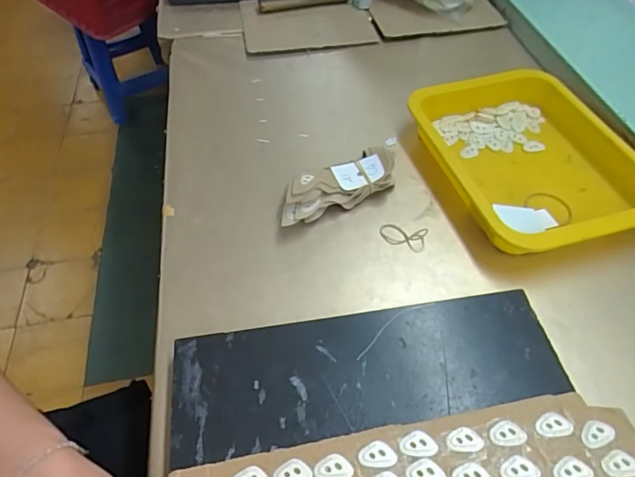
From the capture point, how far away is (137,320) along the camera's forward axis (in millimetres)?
1281

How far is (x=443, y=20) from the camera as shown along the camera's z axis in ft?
2.355

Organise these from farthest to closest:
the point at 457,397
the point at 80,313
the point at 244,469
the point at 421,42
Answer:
the point at 80,313 → the point at 421,42 → the point at 457,397 → the point at 244,469

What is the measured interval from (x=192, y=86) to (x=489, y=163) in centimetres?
42.3

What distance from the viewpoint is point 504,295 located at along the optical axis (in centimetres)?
39.9

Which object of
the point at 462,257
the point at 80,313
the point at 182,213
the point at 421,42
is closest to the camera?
the point at 462,257

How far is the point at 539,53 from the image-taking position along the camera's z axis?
72.9cm

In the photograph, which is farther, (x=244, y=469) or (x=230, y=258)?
(x=230, y=258)

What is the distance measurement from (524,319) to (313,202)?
0.223 meters

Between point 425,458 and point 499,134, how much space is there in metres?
0.397

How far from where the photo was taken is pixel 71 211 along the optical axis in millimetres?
1409

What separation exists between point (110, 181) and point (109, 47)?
20.06 inches

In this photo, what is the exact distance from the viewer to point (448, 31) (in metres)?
0.712

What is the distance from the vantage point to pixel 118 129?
1.683 m

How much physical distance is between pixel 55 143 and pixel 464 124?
1.491 metres

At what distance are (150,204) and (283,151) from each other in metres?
1.028

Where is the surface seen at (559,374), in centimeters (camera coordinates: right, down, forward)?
(18.7, 10.5, 35.5)

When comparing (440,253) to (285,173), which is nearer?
(440,253)

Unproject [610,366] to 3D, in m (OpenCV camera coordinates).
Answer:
(0.248, 0.108, 0.389)

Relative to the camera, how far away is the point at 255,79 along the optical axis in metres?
0.652

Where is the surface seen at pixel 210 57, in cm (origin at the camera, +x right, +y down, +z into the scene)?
(-15.9, -26.9, 68.1)

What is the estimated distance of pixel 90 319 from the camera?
122.1 centimetres

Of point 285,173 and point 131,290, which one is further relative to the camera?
point 131,290
